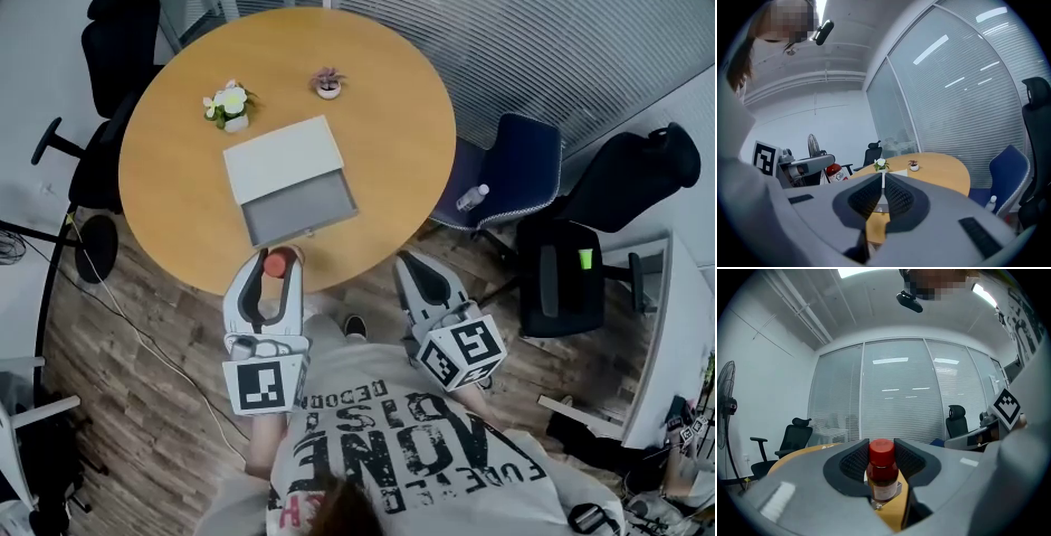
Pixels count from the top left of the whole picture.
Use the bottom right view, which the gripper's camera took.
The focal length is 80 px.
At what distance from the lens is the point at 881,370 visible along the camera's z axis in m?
1.11

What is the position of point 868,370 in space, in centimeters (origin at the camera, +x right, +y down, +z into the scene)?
(-21.3, -48.4, 113.0)

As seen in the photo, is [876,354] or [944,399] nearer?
[944,399]

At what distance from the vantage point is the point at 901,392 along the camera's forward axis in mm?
1019

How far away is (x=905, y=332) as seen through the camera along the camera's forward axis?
1.22 metres

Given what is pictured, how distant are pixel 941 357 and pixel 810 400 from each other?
2.46 meters

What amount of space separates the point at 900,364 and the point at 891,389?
0.43 meters

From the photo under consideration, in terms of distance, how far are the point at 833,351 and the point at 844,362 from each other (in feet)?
1.66

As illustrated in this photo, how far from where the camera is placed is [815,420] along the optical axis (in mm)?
1085

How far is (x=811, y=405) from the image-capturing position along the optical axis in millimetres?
1141

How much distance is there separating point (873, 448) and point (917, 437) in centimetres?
98.5

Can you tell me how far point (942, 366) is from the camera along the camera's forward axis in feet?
3.37

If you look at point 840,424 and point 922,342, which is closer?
point 840,424

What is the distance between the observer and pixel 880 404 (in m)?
1.02

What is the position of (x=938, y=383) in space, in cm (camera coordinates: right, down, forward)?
(78.7, -27.3, 98.6)

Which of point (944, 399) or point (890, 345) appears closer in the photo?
point (944, 399)

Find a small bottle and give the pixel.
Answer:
(884, 477)

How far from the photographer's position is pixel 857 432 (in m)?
0.98
